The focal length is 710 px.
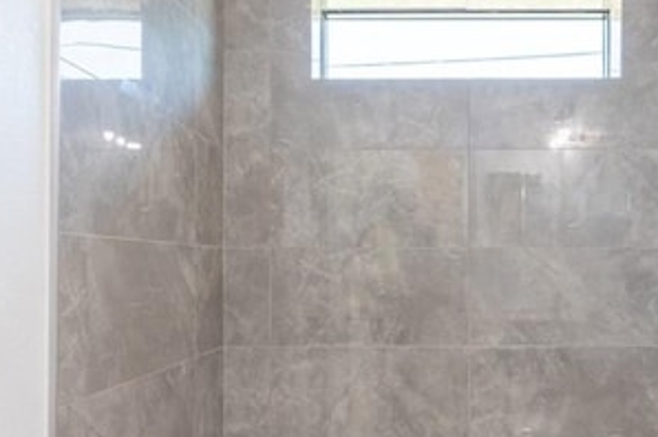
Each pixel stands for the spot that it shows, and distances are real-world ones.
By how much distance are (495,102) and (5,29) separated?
1.35 metres

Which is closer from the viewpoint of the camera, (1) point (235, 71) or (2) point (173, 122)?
(2) point (173, 122)

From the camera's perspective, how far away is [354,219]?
2.07 m

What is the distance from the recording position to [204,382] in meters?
1.91

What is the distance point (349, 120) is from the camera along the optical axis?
2.10 meters

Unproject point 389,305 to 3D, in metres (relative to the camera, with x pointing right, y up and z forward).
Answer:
(0.18, -0.25, 2.04)

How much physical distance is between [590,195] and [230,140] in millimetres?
1060

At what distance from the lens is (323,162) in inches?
82.8

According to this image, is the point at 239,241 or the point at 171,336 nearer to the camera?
the point at 171,336

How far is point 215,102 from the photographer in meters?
2.06

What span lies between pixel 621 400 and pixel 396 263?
76 cm

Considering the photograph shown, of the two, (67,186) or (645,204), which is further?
(645,204)

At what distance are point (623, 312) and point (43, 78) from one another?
158 centimetres

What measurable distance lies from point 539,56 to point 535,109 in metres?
0.18

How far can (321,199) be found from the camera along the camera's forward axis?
209 cm

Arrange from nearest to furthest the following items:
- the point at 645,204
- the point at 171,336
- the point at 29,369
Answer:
1. the point at 29,369
2. the point at 171,336
3. the point at 645,204

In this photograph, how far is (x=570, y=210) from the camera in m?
1.98

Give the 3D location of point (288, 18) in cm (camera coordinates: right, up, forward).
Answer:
(-11, 58, 215)

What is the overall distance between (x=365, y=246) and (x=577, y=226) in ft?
2.03

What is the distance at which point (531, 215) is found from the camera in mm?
1996

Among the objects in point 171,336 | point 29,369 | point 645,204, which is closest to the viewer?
point 29,369

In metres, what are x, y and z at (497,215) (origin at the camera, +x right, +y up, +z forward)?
(0.49, 0.01, 2.01)

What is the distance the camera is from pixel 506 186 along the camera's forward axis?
2013 mm
